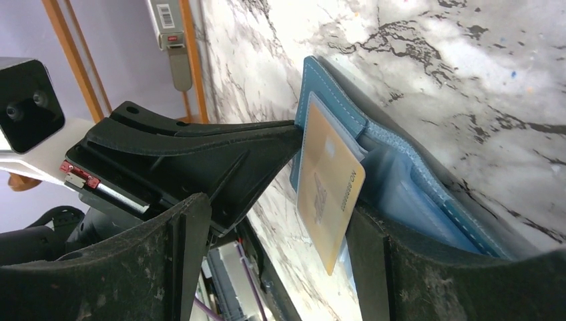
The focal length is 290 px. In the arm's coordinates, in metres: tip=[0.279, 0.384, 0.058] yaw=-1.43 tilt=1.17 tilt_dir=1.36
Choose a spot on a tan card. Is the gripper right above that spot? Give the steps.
Tan card: pixel (333, 173)
Going straight down, the gripper lands at: (317, 186)
Offset right in the picture ~ 0.014 m
Offset up in the picture ~ 0.017 m
Picture right, in the arm's axes = (cos(yaw), sin(yaw)) = (cos(-1.43), sin(-1.43)) = (0.140, -0.990)
Picture up, in the arm's axes = (-sin(yaw), cos(yaw)) = (0.990, 0.140)
Move = offset right * picture right + offset up * picture up = 0.014 * (0.140, -0.990) + 0.017 * (0.990, 0.140) = (0.019, -0.011) m
Goal = tip + move = (0.279, 0.384) + (0.019, -0.011) = (0.298, 0.373) m
Distance to move = sqrt(0.019**2 + (-0.011)**2) = 0.022 m
Lined up (within 0.02 m)? 0.022 >= 0.02, so no
